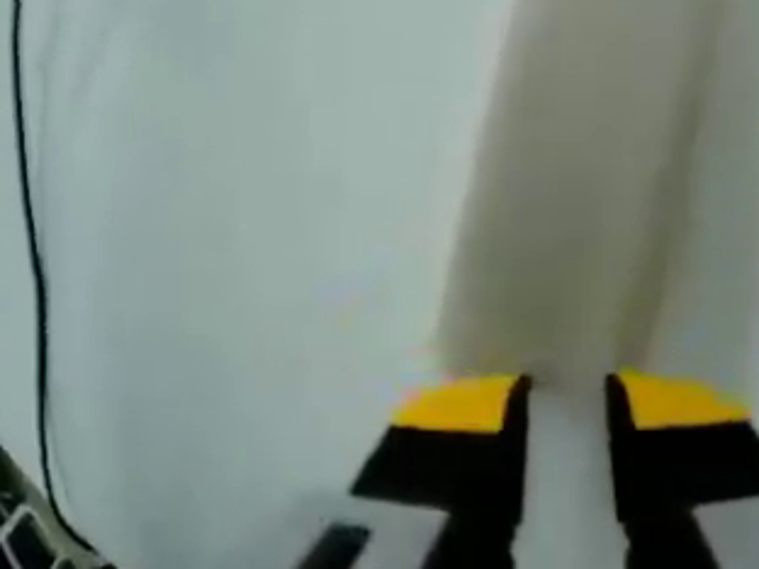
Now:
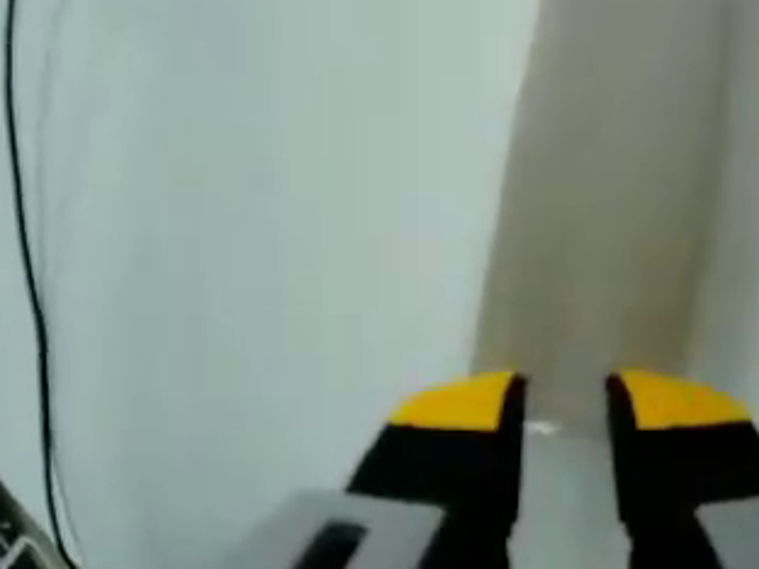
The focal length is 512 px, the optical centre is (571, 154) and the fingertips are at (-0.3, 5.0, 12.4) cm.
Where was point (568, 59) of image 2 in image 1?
[542, 42]
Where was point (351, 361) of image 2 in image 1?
[333, 349]
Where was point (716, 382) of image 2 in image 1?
[711, 379]
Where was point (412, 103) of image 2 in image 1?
[394, 87]
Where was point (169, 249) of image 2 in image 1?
[162, 229]
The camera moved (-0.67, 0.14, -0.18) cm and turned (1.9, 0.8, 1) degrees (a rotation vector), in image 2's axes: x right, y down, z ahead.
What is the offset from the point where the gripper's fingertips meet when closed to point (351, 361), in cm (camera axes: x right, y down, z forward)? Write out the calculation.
Same point in image 1: (333, 349)
Lens distortion: too large to triangulate
Depth ≈ 15.0 cm
Right of the camera ≈ -7.4 cm
Down from the camera ≈ 6.9 cm
Offset = (right, down, depth) − fingertips = (-7.4, 6.9, 15.0) − (-0.3, 5.0, 12.4) = (-7.1, 1.9, 2.6) cm
Between the fingers? no
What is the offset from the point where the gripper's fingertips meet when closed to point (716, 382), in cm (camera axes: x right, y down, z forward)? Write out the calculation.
Same point in image 1: (711, 379)
Lens distortion: too large to triangulate
Depth ≈ 14.5 cm
Right of the camera ≈ 4.6 cm
Down from the camera ≈ 7.2 cm
Offset = (right, down, depth) − fingertips = (4.6, 7.2, 14.5) − (-0.3, 5.0, 12.4) = (4.9, 2.2, 2.1) cm
Between the fingers? no
